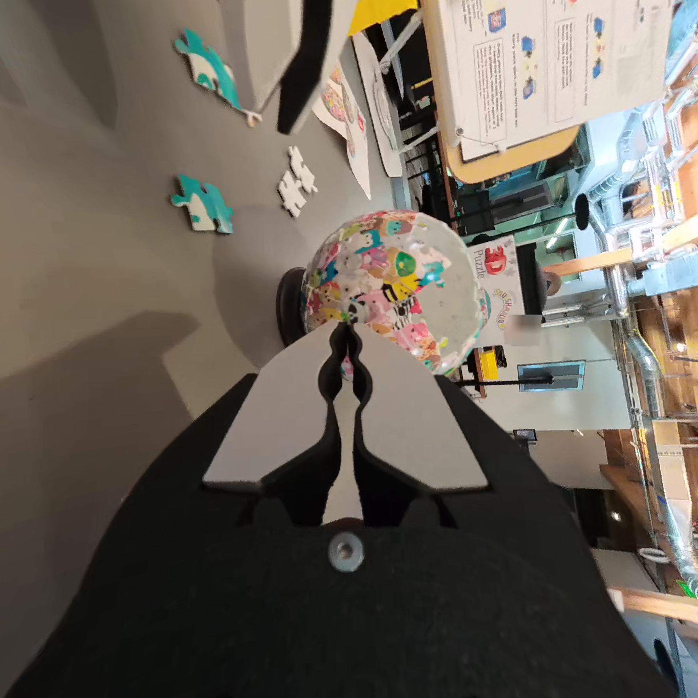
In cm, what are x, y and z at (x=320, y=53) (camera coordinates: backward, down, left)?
(-10.5, -10.6, 1.0)

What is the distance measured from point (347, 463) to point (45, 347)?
223 millimetres

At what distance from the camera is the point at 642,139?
374.8 cm

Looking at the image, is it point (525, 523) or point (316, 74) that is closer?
point (525, 523)

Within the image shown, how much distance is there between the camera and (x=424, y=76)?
1442 mm

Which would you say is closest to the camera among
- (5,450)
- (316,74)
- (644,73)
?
(5,450)

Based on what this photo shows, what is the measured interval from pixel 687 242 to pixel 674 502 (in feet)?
11.75

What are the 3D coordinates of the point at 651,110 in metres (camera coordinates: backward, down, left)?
(-3.478, -2.830, -3.594)

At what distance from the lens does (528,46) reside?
43.7 cm

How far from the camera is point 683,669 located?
367.4 centimetres

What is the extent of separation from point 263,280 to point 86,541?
0.15 metres

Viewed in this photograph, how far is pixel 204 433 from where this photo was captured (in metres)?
0.07

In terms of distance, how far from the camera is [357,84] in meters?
0.47

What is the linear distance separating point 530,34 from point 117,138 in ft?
1.99

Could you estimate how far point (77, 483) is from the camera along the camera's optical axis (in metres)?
0.10

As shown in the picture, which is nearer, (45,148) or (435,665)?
(435,665)

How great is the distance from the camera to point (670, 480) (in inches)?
163.85
